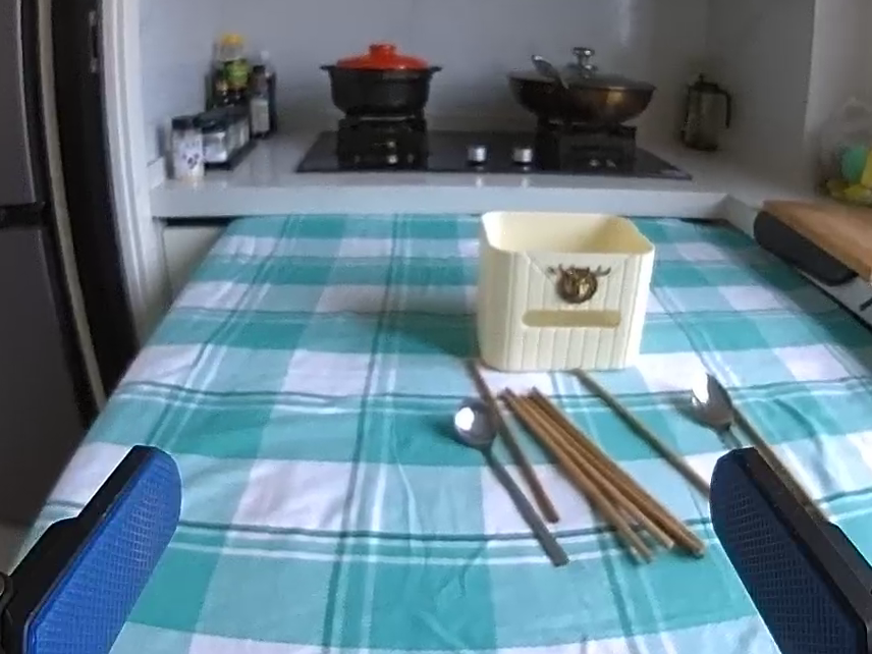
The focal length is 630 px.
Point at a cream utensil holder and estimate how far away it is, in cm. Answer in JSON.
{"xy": [563, 285], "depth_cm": 57.3}
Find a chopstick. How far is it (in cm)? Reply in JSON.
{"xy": [552, 515], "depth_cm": 42.1}
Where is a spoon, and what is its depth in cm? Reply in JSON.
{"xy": [474, 424], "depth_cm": 50.2}
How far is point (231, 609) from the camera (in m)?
0.328
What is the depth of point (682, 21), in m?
1.501
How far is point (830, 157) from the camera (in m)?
1.096
